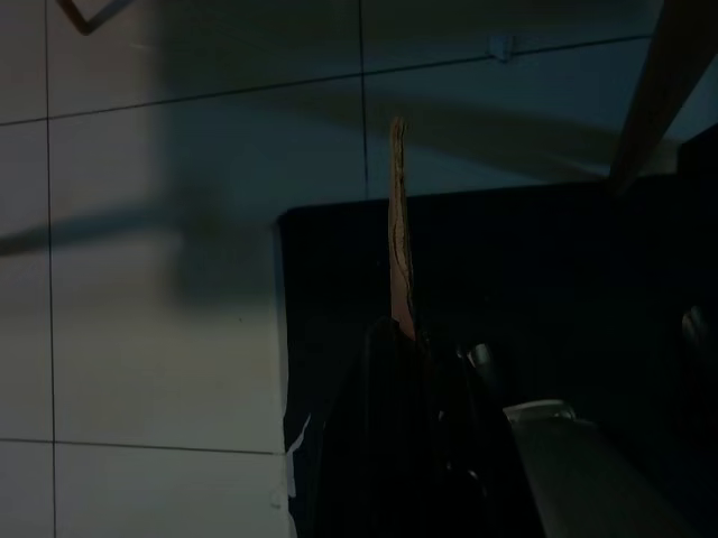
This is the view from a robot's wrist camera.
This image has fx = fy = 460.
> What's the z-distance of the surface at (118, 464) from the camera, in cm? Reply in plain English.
The surface at (118, 464) sits 82.0 cm from the camera.
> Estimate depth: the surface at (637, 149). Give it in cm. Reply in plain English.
The depth of the surface at (637, 149) is 47.6 cm.
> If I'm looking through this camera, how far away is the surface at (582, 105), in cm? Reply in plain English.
In camera coordinates, the surface at (582, 105) has a depth of 64.0 cm.
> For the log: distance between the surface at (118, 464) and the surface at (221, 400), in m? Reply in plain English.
Measured point to point, the surface at (118, 464) and the surface at (221, 400) are 0.252 m apart.
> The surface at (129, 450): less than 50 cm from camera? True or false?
false
